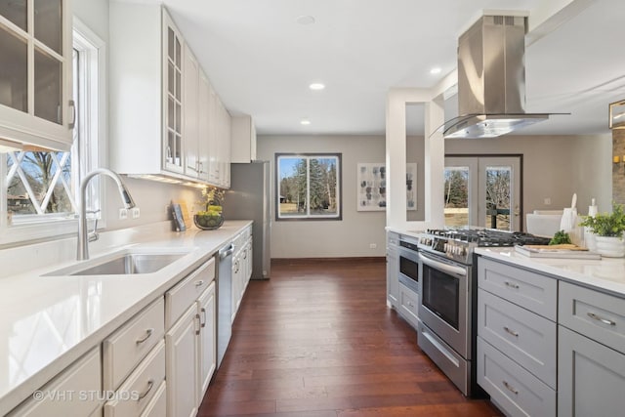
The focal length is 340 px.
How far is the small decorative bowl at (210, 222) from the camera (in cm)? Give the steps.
Endpoints: (193, 221), (223, 221)
Physical size ≈ 32.3 cm
Size in the image = 223 - 193 = 30 px
Distance = focal length × physical size / size in the image = 340 × 32.3 / 30 = 366.1 cm
